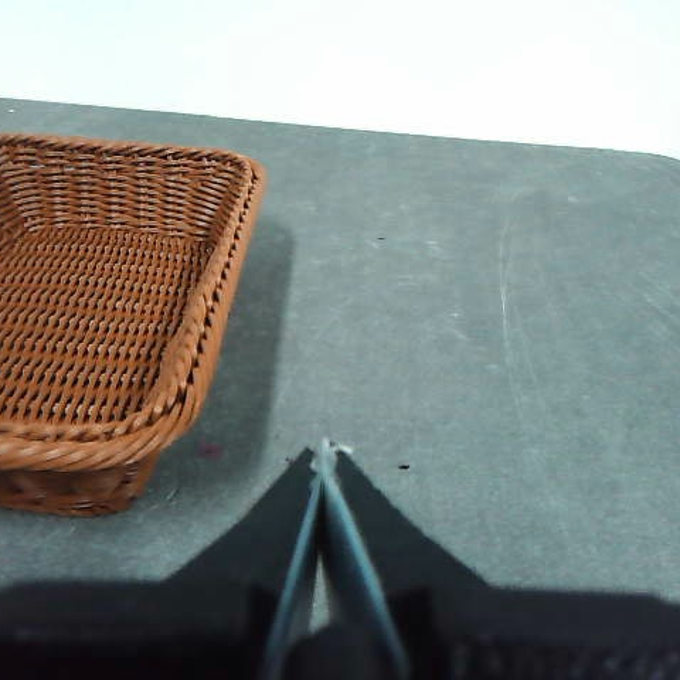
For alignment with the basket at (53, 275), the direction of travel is left.
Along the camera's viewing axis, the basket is 39.0 centimeters out.
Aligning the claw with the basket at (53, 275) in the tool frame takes 16.8 centimeters to the left and 3.3 centimeters down.
